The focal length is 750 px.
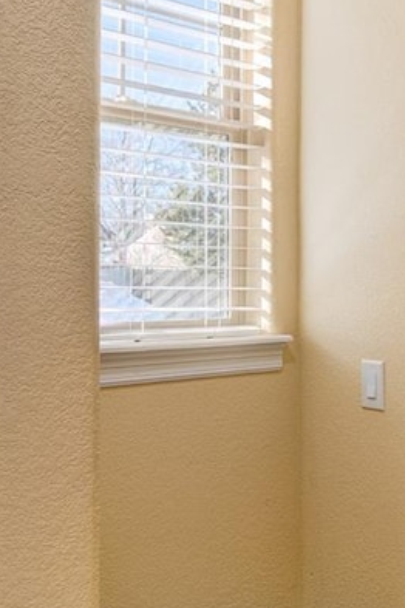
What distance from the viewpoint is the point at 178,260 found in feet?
6.59

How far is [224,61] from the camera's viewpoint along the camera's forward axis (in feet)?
6.87

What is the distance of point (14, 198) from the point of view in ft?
3.55

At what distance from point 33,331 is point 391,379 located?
106 centimetres

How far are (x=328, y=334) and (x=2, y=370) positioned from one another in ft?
3.87

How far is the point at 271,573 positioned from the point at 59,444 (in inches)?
48.2

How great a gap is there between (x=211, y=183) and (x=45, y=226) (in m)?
1.02

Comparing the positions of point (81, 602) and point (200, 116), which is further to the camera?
point (200, 116)

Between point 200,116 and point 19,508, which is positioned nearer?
point 19,508

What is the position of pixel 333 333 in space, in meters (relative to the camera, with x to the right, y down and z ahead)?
(0.37, 0.08, 2.05)

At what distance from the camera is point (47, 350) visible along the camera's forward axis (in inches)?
43.3

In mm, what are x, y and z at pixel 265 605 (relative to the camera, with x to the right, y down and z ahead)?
(181, 861, 2098)

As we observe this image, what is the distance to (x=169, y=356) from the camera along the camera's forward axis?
1935 millimetres

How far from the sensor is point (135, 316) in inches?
76.3

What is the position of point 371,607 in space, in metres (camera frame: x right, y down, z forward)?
(0.44, 0.80, 1.89)

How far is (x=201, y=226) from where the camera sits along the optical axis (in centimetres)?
204

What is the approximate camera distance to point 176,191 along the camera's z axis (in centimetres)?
201

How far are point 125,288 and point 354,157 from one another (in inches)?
27.2

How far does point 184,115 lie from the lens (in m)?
2.02

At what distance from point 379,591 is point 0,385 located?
1258mm
